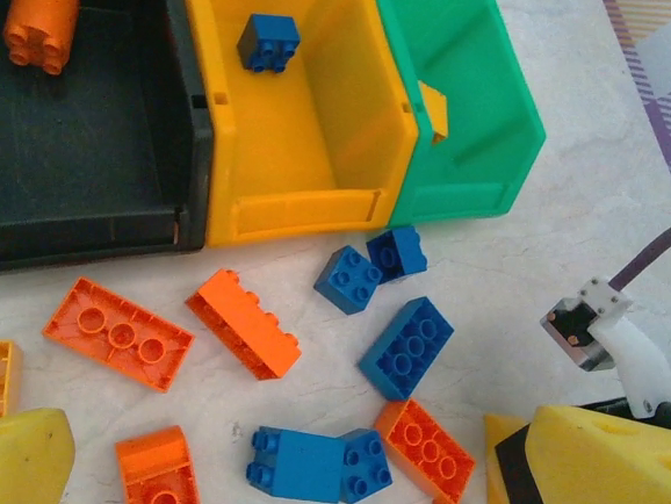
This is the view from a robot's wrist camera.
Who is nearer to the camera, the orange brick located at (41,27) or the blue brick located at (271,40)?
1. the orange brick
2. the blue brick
1. the orange brick

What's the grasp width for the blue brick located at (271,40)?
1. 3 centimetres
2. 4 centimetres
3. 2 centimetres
2. 4 centimetres

